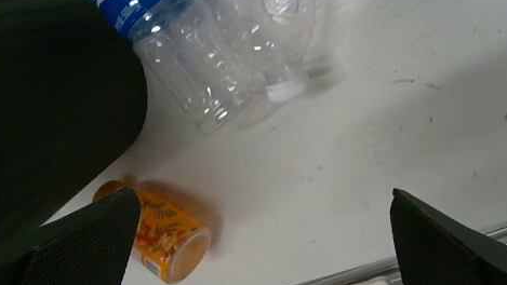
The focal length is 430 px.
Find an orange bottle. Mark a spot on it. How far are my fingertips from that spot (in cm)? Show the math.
Where the fingertips would meet: at (263, 195), depth: about 14.9 cm
Orange bottle: at (171, 241), depth: about 37.6 cm
Ahead = object depth - fingertip depth = 37.6 - 14.9 = 22.7 cm
Right of the fingertips: about -9.1 cm
Down from the fingertips: about 6.6 cm
Distance = sqrt(ahead^2 + right^2 + down^2) = sqrt(22.7^2 + (-9.1)^2 + 6.6^2) = 25.3 cm
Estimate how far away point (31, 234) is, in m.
0.099
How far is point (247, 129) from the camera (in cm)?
36.9
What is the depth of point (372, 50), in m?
0.307
